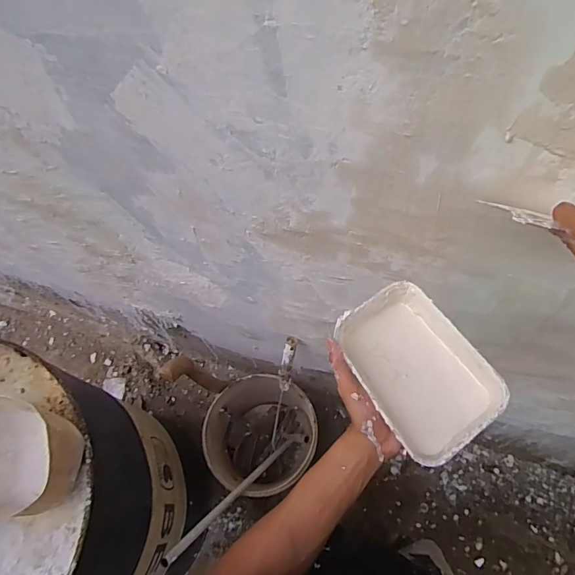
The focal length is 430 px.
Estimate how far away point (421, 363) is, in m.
0.444
